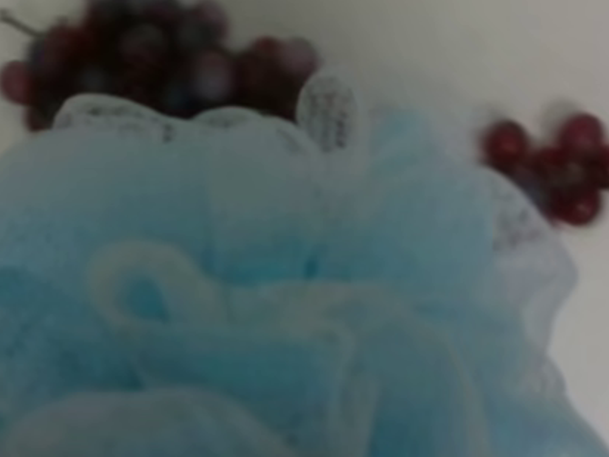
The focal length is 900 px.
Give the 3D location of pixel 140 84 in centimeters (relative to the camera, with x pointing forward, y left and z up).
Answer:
(39.7, 7.1, 6.2)

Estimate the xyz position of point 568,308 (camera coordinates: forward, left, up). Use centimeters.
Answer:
(36.7, -10.5, -3.2)

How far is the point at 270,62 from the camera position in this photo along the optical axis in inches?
15.58

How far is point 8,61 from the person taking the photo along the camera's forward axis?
43.2 centimetres

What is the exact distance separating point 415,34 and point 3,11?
0.647 feet

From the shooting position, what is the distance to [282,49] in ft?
1.315

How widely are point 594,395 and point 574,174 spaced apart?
8.9cm

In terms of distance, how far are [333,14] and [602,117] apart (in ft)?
0.400

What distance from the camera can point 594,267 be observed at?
37.0cm

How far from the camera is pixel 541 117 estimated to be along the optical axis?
0.385 meters

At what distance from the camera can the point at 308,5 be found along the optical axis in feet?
1.350

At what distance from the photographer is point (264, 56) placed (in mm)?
398

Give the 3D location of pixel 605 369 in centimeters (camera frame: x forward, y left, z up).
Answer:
(36.1, -11.8, -5.6)

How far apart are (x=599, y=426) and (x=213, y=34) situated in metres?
0.232

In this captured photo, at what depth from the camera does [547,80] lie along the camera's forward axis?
1.273ft

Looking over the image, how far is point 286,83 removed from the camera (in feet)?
1.289
